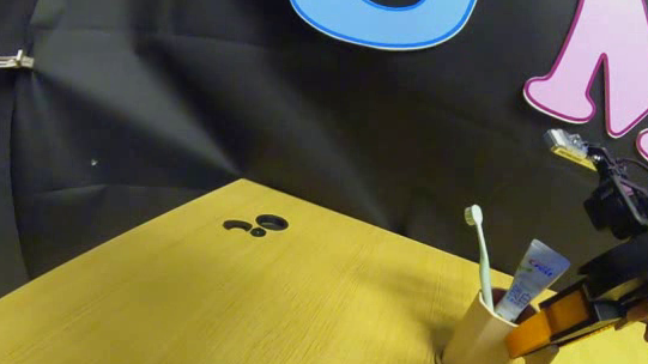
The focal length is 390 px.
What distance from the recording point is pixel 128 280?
0.389 m

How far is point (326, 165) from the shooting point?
677mm

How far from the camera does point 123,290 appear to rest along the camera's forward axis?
1.215 ft

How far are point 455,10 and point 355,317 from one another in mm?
506

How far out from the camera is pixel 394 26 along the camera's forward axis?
0.529 m

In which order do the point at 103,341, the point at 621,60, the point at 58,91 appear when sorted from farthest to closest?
the point at 58,91 → the point at 621,60 → the point at 103,341

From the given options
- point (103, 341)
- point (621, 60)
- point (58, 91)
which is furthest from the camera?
point (58, 91)

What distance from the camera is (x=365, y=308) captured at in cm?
45.0

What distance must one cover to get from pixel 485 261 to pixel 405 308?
16.0cm

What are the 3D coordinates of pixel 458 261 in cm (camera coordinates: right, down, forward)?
(24.1, 15.8, 64.4)

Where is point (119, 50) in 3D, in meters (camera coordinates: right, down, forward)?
(-0.372, -0.286, 0.594)

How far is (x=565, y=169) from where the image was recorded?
52.6 cm

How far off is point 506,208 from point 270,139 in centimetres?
43.3

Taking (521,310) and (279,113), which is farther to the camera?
(279,113)

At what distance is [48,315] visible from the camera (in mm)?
297

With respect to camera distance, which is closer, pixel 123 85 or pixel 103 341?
pixel 103 341

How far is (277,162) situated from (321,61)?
0.736ft

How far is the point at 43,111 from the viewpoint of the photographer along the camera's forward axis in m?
0.558

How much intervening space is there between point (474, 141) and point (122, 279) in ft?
1.772

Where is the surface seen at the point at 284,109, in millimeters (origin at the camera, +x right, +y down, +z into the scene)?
(-69, -143, 651)

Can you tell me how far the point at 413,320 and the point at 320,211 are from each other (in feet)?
1.047

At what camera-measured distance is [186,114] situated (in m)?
0.673

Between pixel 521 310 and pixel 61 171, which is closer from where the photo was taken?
pixel 521 310
